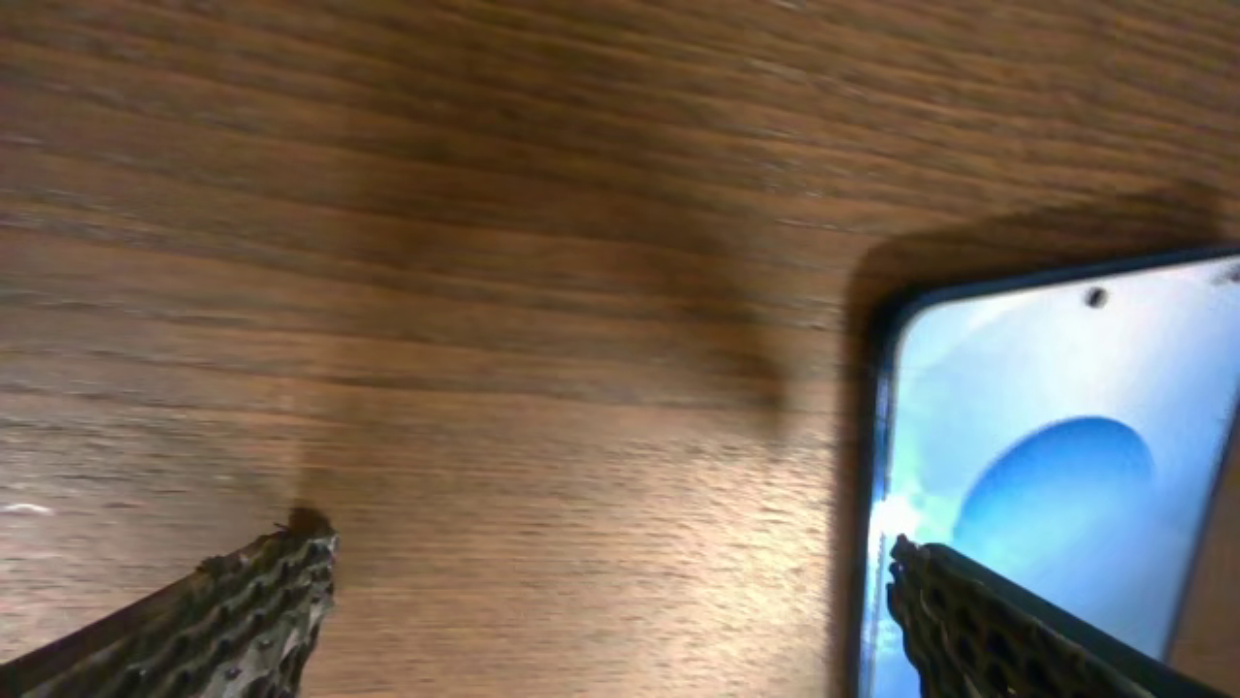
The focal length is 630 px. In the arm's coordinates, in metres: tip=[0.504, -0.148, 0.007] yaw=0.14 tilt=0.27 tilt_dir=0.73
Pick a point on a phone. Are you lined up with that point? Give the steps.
Phone: pixel (1056, 386)
Going straight down, the gripper lands at: (596, 518)
Error right in the picture ≈ 0.081 m
Error up in the picture ≈ 0.022 m
Picture right, in the arm's axes = (cos(yaw), sin(yaw)) = (cos(0.14), sin(0.14)) = (0.990, 0.140)
Picture up, in the arm's axes = (-sin(yaw), cos(yaw)) = (-0.140, 0.990)
Move = error right * picture right + error up * picture up = 0.081 * (0.990, 0.140) + 0.022 * (-0.140, 0.990) = (0.077, 0.033) m
Goal = tip + move = (0.504, -0.148) + (0.077, 0.033) = (0.581, -0.115) m
Distance to move = sqrt(0.077^2 + 0.033^2) = 0.084 m
Lined up (within 0.02 m)? 0.084 >= 0.02, so no
